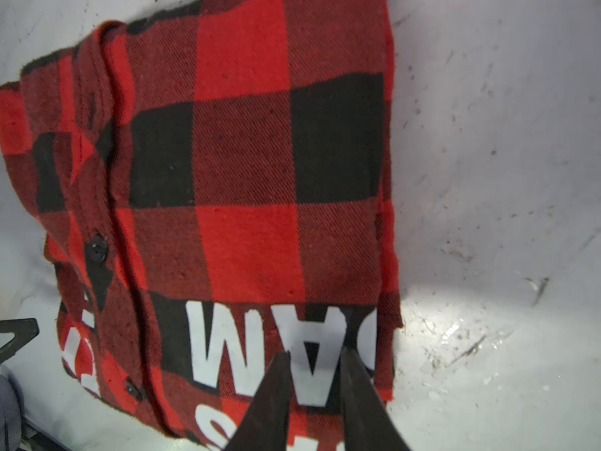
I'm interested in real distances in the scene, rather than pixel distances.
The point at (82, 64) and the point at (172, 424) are 17.8 cm apart.
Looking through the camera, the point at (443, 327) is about 11.9 cm away.
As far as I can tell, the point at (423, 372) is 12.8 cm from the camera.
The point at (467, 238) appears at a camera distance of 10.7 cm.
